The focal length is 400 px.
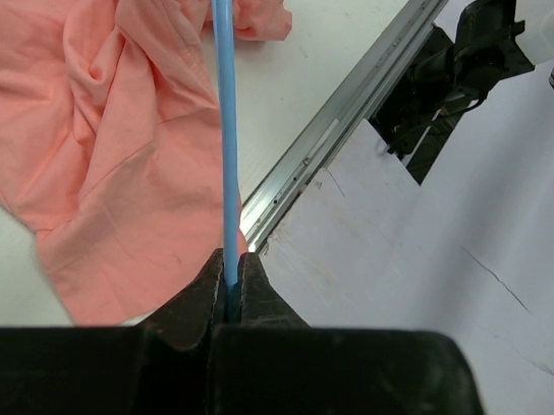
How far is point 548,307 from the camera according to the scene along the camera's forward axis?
631 millimetres

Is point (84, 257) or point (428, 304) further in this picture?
point (428, 304)

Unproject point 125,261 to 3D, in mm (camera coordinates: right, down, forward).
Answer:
(-132, 48, 341)

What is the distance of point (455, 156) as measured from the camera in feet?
1.886

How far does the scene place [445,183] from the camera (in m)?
0.557

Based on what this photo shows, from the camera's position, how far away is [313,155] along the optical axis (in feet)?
1.499

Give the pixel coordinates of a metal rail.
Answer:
[341, 120]

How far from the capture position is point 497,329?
570mm

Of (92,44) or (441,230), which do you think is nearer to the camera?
(92,44)

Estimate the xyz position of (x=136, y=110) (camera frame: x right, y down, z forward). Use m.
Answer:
(-0.117, -0.081, 0.327)

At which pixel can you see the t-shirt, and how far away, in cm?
(107, 120), 32.0 cm

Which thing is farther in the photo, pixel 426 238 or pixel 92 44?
pixel 426 238

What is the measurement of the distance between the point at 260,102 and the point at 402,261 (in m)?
0.257

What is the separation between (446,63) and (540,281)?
1.245ft

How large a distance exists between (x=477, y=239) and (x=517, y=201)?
0.116m

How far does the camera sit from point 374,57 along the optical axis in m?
0.520

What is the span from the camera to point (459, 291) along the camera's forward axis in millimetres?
541

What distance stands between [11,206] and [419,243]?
0.446 metres

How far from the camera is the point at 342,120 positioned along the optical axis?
0.483 metres
